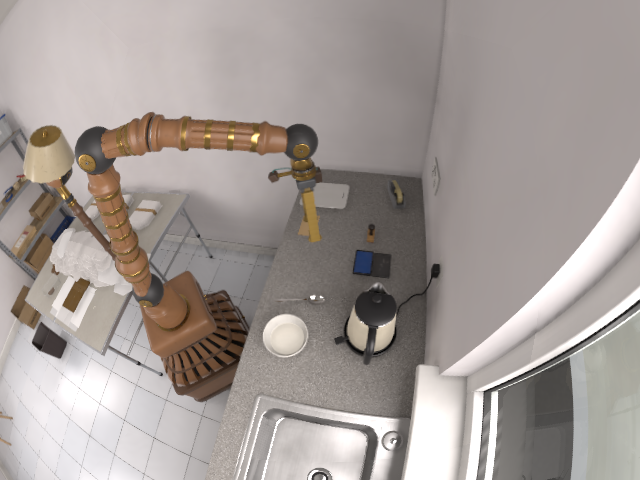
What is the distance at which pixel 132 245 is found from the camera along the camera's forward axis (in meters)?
0.82

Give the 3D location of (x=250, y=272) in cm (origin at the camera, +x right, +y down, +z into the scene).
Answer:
(-55.7, 26.1, 221.6)

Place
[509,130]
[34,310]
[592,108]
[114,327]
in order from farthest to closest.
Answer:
[34,310], [114,327], [509,130], [592,108]

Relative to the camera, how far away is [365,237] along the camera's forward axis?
3.904ft

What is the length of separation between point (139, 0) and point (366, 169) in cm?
151.6

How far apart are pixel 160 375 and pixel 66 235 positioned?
125.1 centimetres

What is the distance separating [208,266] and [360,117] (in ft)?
5.72

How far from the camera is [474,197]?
0.59 m

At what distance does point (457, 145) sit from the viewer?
743 mm

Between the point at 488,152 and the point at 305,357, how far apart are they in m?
0.80

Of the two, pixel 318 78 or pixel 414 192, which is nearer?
pixel 318 78

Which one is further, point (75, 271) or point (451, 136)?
point (75, 271)

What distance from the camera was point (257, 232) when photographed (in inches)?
83.18

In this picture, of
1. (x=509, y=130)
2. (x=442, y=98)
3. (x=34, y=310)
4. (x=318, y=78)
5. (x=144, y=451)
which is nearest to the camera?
(x=509, y=130)

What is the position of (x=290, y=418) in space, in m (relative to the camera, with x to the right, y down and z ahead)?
(-0.109, 0.660, 0.901)

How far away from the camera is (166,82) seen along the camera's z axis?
1.21m

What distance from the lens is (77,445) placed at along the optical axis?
1235mm

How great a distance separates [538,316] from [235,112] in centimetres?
147.6

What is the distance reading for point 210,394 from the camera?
5.021 feet

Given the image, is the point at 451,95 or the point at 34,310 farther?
the point at 34,310

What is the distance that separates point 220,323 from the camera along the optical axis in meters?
1.43

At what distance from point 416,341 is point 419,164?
88.9cm

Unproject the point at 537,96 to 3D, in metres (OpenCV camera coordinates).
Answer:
(0.314, -0.207, 0.287)
